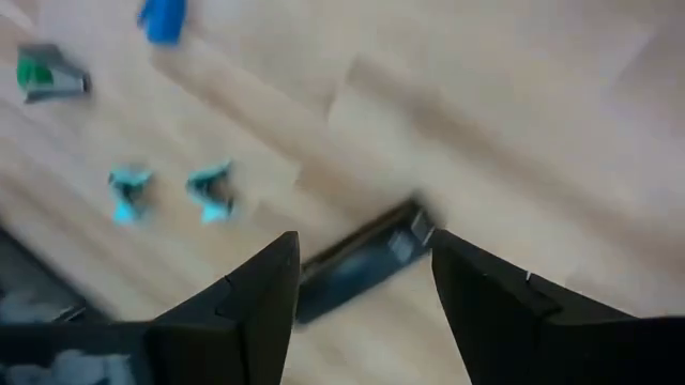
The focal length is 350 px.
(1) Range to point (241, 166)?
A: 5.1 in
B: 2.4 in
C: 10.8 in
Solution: C
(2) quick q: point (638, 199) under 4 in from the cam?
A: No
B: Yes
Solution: A
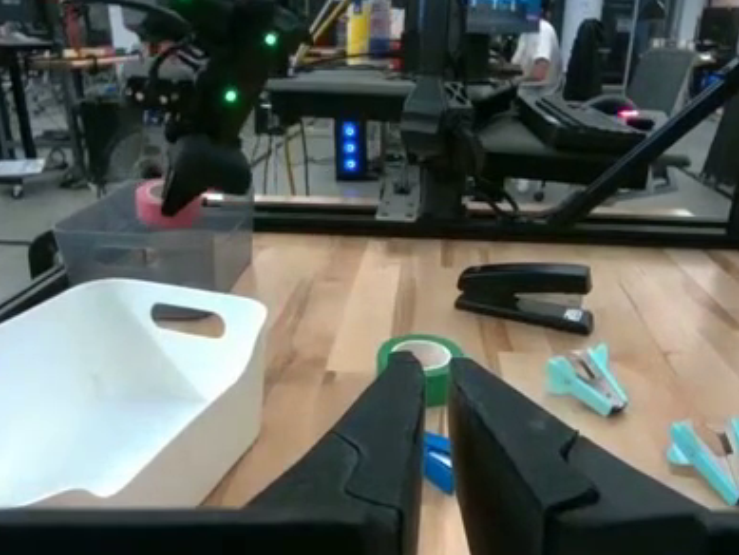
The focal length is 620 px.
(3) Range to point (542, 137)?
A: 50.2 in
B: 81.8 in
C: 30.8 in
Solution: C
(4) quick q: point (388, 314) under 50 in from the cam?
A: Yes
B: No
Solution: A
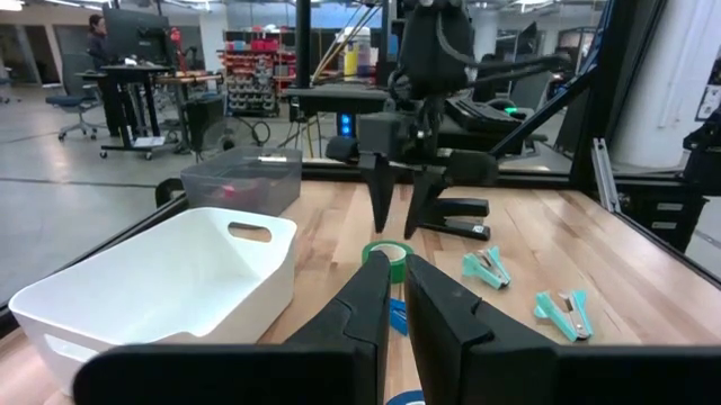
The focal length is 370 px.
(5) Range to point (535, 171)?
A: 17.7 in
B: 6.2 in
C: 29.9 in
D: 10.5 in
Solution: C
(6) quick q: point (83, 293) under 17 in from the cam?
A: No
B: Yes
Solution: B
